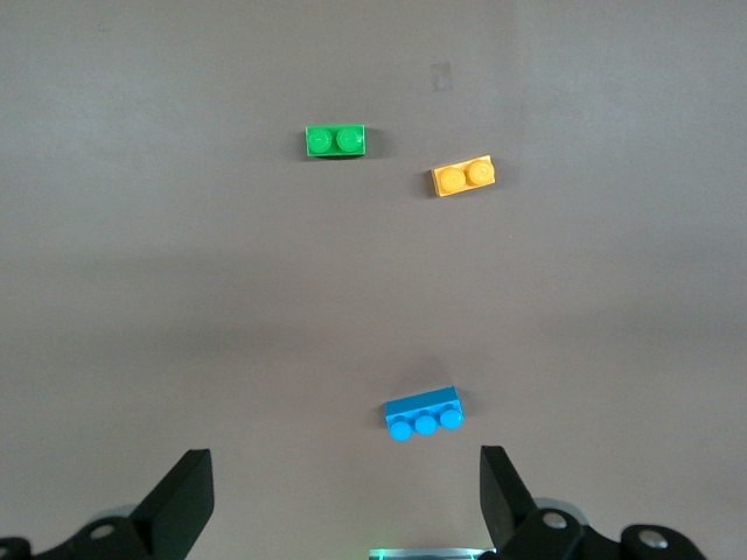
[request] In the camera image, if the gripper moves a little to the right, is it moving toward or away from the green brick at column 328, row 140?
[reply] away from
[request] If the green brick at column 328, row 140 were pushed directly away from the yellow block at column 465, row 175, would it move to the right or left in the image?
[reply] left
